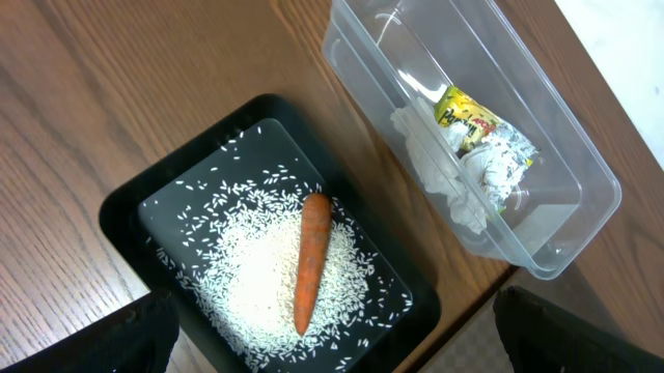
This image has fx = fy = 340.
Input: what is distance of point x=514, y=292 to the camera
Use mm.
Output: 89
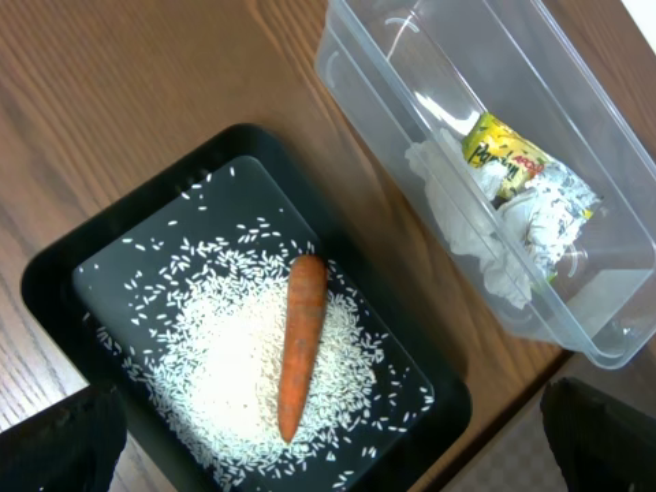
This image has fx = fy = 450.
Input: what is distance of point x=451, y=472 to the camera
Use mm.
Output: 348
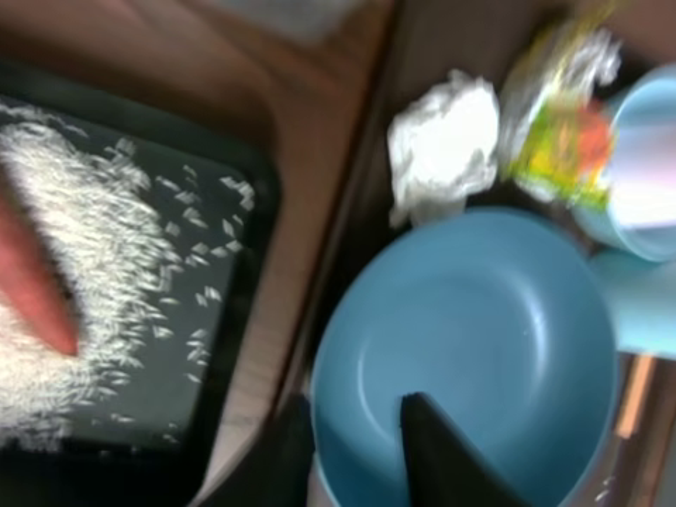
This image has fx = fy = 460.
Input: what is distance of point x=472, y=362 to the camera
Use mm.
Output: 299
